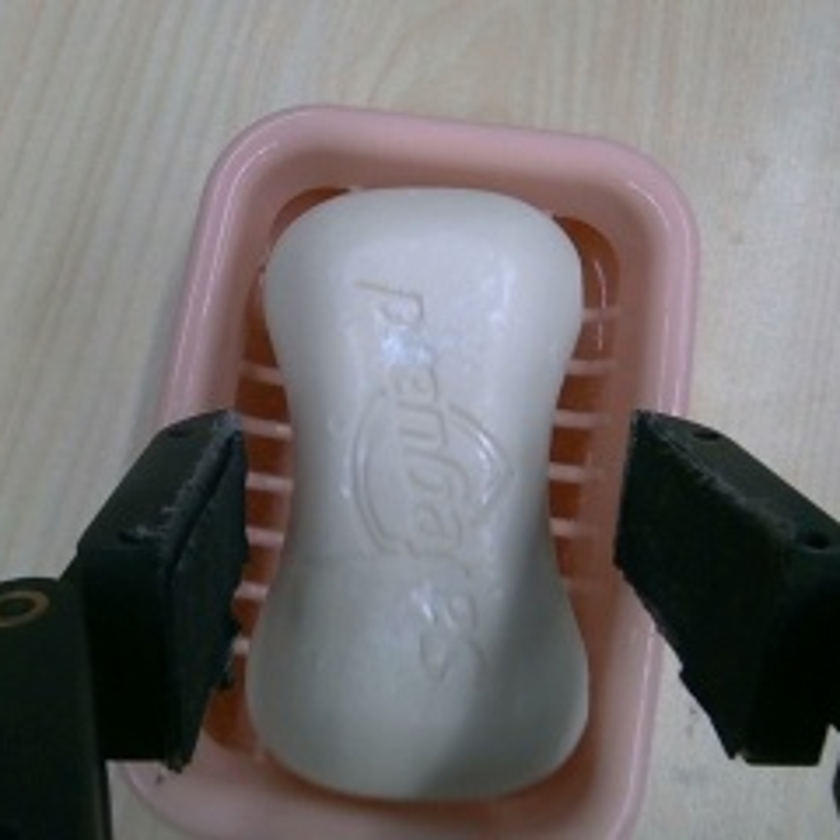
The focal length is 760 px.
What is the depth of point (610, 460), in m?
0.126
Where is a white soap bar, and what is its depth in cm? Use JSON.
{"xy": [414, 649], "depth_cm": 10.2}
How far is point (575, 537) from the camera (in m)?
0.131
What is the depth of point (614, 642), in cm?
11.7
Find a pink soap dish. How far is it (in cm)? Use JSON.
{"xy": [320, 152], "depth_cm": 13.1}
